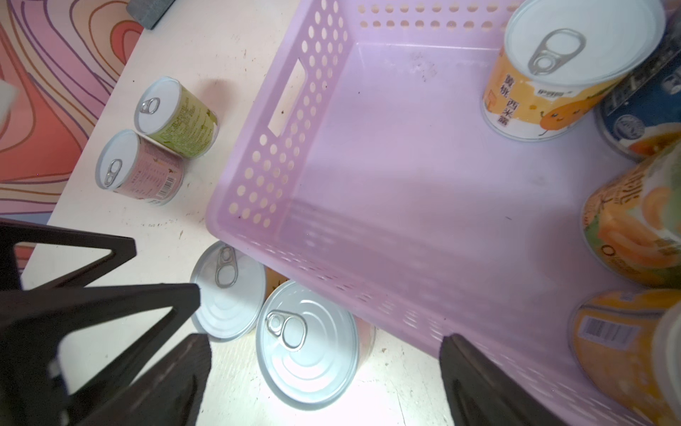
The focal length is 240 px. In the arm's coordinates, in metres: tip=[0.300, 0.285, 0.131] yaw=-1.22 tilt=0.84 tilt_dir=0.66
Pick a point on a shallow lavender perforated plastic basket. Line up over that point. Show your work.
Shallow lavender perforated plastic basket: pixel (419, 216)
Where the gripper would land: (361, 330)
Gap right in the picture ≈ 0.044 m
Gap up in the picture ≈ 0.084 m
Picture right, in the arm's axes = (cos(yaw), sin(yaw)) = (cos(-1.22), sin(-1.22)) = (0.344, -0.939)
Picture up, in the arm's axes = (-sin(yaw), cos(yaw)) = (0.939, 0.344)
Move = gap right * picture right + gap up * picture up = 0.044 * (0.344, -0.939) + 0.084 * (0.939, 0.344) = (0.094, -0.012) m
Goal = tip + move = (0.300, 0.285) + (0.094, -0.012) = (0.394, 0.273) m
Distance to move = sqrt(0.094^2 + (-0.012)^2) = 0.095 m
Lined up to begin with (within 0.02 m)? 0.095 >= 0.02, so no
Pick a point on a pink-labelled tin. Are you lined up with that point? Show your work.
Pink-labelled tin: pixel (138, 170)
Where the gripper would land: (361, 330)
Gap right in the picture ≈ -0.268 m
Gap up in the picture ≈ 0.151 m
Picture right, in the arm's axes = (cos(yaw), sin(yaw)) = (cos(-1.22), sin(-1.22)) = (0.344, -0.939)
Picture up, in the arm's axes = (-sin(yaw), cos(yaw)) = (0.939, 0.344)
Move = gap right * picture right + gap up * picture up = -0.268 * (0.344, -0.939) + 0.151 * (0.939, 0.344) = (0.050, 0.304) m
Goal = tip + move = (0.300, 0.285) + (0.050, 0.304) = (0.350, 0.589) m
Distance to move = sqrt(0.050^2 + 0.304^2) = 0.308 m
Lined up (within 0.02 m)? 0.308 >= 0.02, so no
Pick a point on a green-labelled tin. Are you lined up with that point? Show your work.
Green-labelled tin: pixel (173, 117)
Where the gripper would land: (361, 330)
Gap right in the picture ≈ -0.218 m
Gap up in the picture ≈ 0.205 m
Picture right, in the arm's axes = (cos(yaw), sin(yaw)) = (cos(-1.22), sin(-1.22)) = (0.344, -0.939)
Picture up, in the arm's axes = (-sin(yaw), cos(yaw)) = (0.939, 0.344)
Move = gap right * picture right + gap up * picture up = -0.218 * (0.344, -0.939) + 0.205 * (0.939, 0.344) = (0.118, 0.275) m
Goal = tip + move = (0.300, 0.285) + (0.118, 0.275) = (0.418, 0.560) m
Distance to move = sqrt(0.118^2 + 0.275^2) = 0.299 m
Lined up (within 0.02 m)? 0.299 >= 0.02, so no
